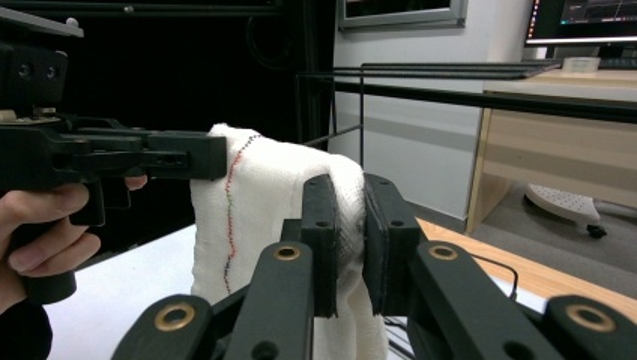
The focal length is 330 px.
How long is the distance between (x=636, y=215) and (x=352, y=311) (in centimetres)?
219.2

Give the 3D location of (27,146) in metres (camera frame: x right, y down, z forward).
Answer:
(-0.133, -0.015, 0.148)

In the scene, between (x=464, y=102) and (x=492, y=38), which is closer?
(x=464, y=102)

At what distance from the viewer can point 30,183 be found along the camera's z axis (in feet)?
0.502

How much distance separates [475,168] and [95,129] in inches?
58.85

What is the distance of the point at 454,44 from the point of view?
4.278 feet

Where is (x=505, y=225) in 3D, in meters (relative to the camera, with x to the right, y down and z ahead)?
(0.927, 0.228, 1.604)

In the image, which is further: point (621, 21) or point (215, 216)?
point (621, 21)

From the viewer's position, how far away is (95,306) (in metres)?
0.399

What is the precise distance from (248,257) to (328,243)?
120 mm

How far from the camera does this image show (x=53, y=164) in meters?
0.152

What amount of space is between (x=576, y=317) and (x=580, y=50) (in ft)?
6.162

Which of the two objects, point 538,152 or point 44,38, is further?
point 538,152

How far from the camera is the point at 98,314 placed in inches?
15.32

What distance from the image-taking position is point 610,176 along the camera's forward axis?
44.30 inches

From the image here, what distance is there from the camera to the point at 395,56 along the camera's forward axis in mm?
1496

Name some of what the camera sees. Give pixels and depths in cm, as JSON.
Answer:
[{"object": "cloth", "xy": [256, 225], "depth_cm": 17.0}]

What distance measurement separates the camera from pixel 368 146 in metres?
1.769
